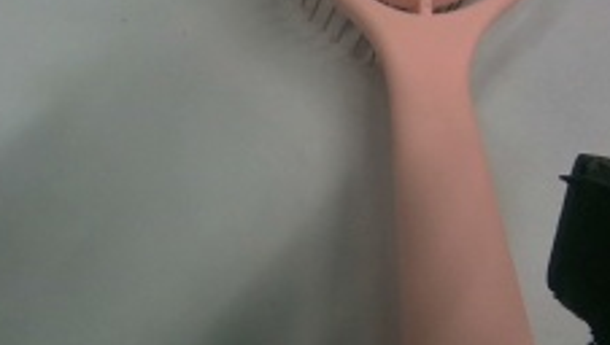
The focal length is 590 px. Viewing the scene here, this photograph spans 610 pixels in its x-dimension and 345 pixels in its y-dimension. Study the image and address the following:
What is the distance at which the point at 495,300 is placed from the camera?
0.130m

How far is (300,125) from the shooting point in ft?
0.545

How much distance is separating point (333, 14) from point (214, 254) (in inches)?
3.12

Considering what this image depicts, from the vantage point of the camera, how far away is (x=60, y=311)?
0.473 feet

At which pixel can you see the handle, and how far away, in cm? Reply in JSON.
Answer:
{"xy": [457, 273], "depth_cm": 13.2}

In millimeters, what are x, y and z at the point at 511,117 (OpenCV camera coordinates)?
(57, -16, 176)

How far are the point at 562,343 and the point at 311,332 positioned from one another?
0.063 m

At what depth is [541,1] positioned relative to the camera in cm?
18.7

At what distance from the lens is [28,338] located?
141 millimetres

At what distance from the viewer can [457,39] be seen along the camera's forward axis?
0.500 ft

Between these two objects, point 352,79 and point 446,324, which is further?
point 352,79

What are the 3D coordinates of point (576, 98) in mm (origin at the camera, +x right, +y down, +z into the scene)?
(76, -21, 180)

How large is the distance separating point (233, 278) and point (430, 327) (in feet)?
0.166

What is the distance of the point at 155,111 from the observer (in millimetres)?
161

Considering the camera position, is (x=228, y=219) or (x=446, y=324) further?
(x=228, y=219)

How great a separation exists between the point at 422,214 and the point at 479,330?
0.026 meters

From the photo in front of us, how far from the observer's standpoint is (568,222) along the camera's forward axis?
0.096 meters

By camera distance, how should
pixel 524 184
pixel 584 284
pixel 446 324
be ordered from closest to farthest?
pixel 584 284
pixel 446 324
pixel 524 184
